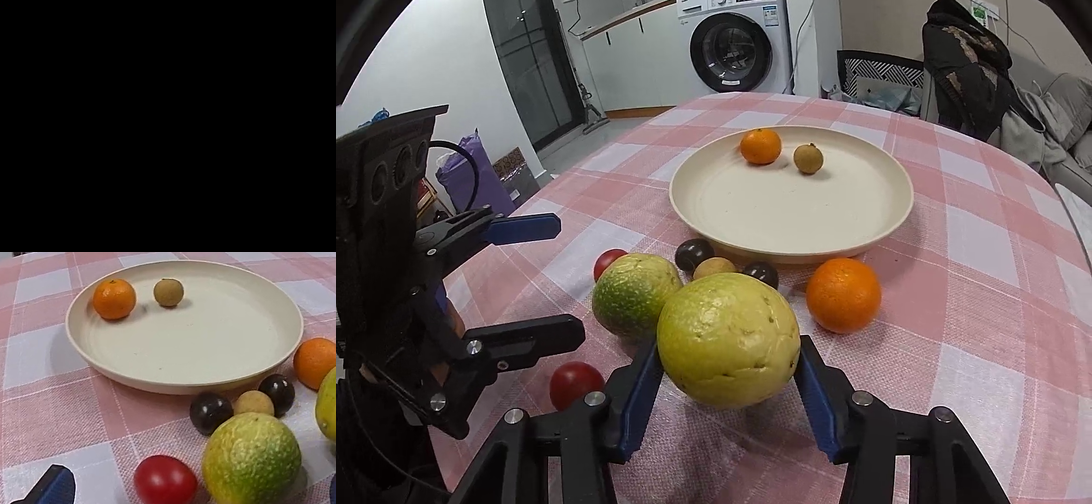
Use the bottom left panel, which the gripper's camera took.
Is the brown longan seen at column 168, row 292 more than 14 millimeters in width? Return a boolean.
true
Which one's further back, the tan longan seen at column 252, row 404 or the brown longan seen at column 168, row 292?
It's the brown longan.
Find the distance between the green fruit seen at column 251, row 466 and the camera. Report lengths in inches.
I'd say 5.0 inches.
